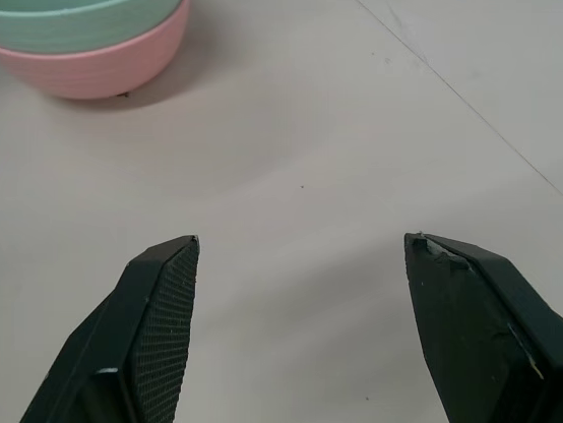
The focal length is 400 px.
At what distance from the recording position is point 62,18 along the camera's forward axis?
0.18 m

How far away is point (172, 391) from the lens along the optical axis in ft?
0.25

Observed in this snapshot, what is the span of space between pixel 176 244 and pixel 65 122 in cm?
21.0

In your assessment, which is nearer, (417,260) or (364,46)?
(417,260)

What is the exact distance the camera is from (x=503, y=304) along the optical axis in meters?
0.07

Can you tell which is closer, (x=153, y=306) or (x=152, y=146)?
(x=153, y=306)

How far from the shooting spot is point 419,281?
9.5 cm

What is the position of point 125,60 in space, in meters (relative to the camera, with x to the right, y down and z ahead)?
(-0.085, -0.082, 0.211)

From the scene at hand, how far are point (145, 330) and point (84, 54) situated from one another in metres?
0.18

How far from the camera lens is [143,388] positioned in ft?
0.20

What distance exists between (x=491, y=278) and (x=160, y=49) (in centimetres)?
21.5

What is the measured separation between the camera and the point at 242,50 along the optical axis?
0.988ft

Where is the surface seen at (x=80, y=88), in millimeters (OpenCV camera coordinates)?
(-115, -70, 220)

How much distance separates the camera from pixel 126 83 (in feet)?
0.76

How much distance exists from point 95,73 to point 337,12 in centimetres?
22.3

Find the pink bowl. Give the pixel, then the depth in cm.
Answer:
[100, 57], 20.1 cm

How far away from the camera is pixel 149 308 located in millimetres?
65

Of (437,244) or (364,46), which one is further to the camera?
(364,46)
